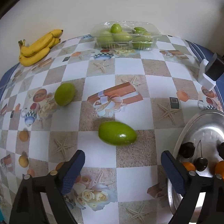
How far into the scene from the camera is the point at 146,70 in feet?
0.74

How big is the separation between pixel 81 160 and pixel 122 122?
0.335 feet

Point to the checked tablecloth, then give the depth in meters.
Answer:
(103,89), 0.210 meters

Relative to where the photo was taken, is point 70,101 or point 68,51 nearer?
point 70,101

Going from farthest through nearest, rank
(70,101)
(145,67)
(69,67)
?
(69,67), (145,67), (70,101)

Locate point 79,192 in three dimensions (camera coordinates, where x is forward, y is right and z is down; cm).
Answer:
(13.5, -6.0, 13.5)

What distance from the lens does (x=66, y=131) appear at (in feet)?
0.60

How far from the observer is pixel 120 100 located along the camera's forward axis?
19.7cm

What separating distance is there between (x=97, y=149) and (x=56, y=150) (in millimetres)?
83

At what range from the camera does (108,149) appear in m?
0.16

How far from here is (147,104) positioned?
0.19 m

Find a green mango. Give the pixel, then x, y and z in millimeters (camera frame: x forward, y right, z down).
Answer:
(117, 135), at (141, 8, 32)

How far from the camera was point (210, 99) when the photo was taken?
0.589 feet

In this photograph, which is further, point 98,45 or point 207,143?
point 98,45

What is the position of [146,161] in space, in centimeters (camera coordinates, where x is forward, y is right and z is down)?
(14.9, 5.4, 7.9)

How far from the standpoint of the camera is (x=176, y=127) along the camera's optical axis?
166 millimetres

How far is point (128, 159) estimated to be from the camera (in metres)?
0.15

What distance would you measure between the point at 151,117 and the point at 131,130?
5.4 centimetres

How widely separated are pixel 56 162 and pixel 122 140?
5.12 inches
